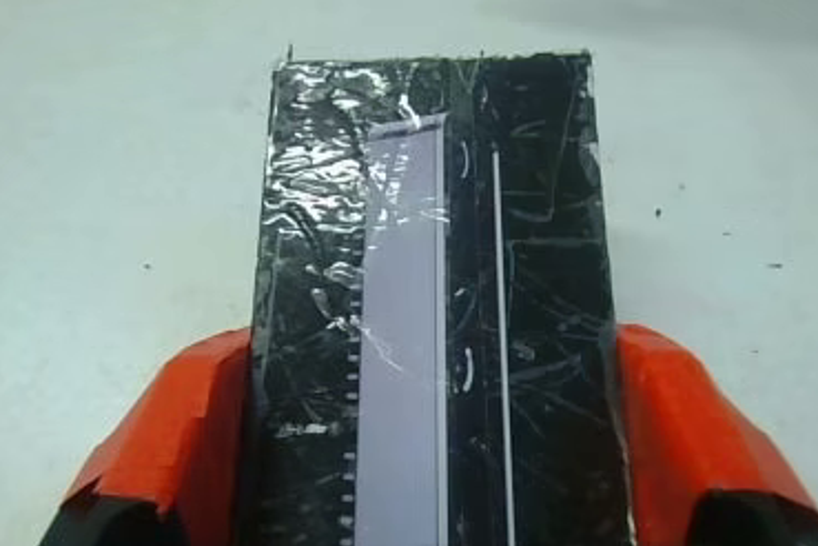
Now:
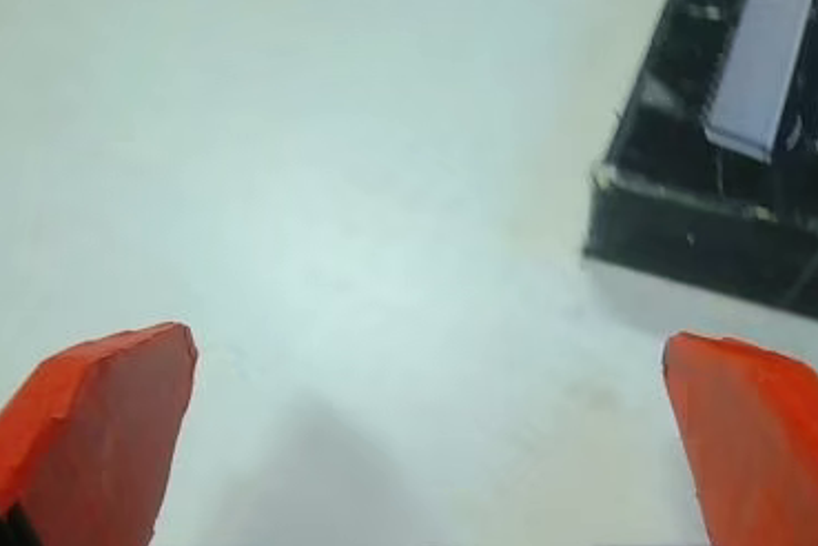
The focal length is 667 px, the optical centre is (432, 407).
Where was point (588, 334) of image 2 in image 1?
out of view
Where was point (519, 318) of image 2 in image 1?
out of view
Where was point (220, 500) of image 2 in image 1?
out of view
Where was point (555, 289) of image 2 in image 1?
out of view
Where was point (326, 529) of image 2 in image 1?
out of view
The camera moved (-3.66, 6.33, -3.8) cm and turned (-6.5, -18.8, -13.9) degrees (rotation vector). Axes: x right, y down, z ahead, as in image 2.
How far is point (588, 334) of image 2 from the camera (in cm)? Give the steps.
Match in image 1: out of view, so can't triangulate
Estimated depth: about 16.2 cm
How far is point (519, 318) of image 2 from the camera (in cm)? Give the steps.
Match in image 1: out of view, so can't triangulate
Estimated depth: about 16.6 cm
